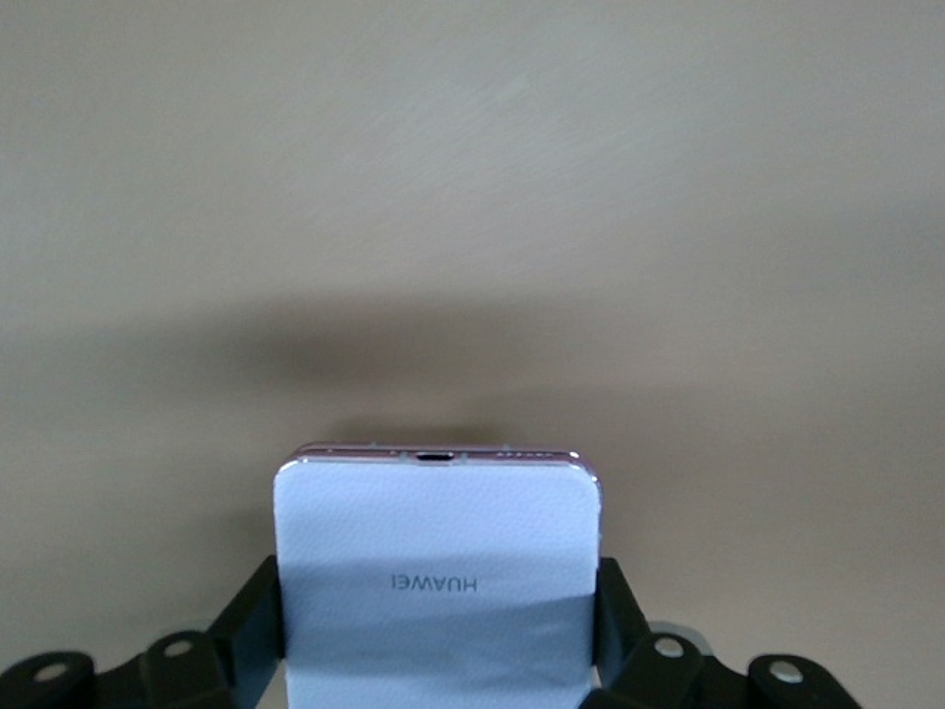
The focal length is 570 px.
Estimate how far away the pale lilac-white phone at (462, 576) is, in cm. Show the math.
True size ≈ 7.3 cm
Edges: (279, 576), (594, 576)
Size in pixels = 594 - 279 = 315 px
Distance = focal length · true size / size in pixels = 570 · 7.3 / 315 = 13.2 cm
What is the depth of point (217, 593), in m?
0.199
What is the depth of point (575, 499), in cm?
12.7
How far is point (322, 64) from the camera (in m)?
0.168
